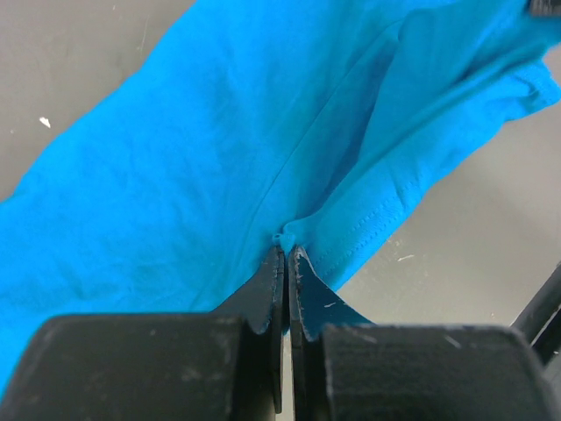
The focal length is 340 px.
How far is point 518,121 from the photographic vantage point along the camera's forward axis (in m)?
0.239

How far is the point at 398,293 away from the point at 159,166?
0.540 feet

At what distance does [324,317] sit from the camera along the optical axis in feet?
0.248

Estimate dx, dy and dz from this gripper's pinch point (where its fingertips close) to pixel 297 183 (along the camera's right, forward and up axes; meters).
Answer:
(0.006, 0.033, 0.034)

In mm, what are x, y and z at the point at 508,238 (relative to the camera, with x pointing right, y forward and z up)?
(157, 237, -19)

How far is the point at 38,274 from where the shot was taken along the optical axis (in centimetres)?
17.1

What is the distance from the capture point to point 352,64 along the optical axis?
0.641 ft

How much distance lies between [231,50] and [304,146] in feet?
0.208

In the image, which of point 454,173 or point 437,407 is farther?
point 454,173

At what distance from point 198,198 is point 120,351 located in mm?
152

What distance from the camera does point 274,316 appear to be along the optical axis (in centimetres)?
7.7

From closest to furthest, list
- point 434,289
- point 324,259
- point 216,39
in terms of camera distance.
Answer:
1. point 324,259
2. point 216,39
3. point 434,289

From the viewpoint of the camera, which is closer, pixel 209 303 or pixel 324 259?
pixel 324 259

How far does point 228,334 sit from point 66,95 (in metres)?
0.205

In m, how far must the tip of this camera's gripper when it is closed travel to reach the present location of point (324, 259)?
0.020

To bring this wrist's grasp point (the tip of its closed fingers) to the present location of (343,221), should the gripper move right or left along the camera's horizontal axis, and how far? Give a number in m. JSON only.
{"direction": "right", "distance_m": 0.026}

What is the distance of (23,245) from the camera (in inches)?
6.59

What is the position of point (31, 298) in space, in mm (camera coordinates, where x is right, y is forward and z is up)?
(-127, 170, -44)

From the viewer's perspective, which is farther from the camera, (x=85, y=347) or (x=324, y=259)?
(x=324, y=259)

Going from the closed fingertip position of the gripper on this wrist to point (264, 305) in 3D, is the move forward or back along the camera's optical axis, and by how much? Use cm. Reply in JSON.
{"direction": "back", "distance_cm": 6.6}

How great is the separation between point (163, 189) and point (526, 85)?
8.77 inches

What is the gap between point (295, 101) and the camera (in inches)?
7.38

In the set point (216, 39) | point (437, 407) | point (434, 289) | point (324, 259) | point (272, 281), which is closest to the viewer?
point (437, 407)

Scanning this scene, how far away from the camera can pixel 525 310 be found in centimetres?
24.1

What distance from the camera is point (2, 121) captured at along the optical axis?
18.1 cm

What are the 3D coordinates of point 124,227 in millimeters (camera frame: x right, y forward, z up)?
(-81, 173, -8)

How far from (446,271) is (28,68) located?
27.7 centimetres
